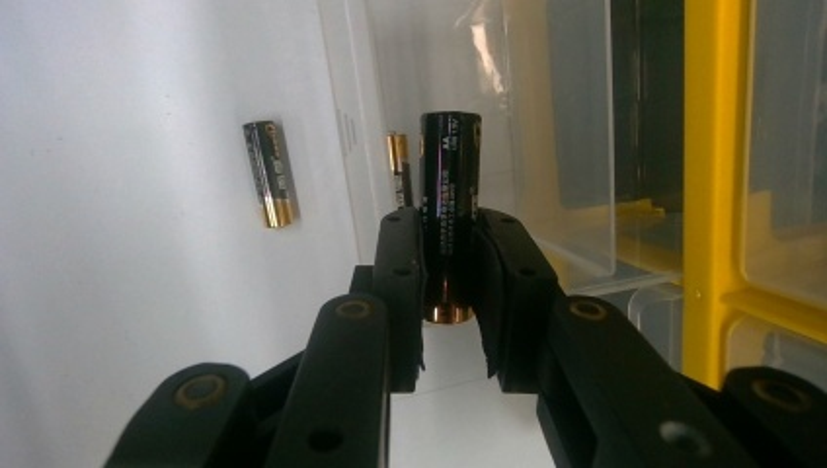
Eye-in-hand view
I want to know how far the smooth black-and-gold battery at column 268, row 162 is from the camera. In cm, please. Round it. That's 19 cm.
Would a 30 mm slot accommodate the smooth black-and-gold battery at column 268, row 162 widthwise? Yes.
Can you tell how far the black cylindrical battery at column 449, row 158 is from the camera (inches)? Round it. I'd say 4 in.
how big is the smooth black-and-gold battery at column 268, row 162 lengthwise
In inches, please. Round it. Around 2 in, longest side.
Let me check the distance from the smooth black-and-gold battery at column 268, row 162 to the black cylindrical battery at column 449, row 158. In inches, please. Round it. My estimate is 5 in.
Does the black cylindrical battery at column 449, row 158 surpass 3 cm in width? No.
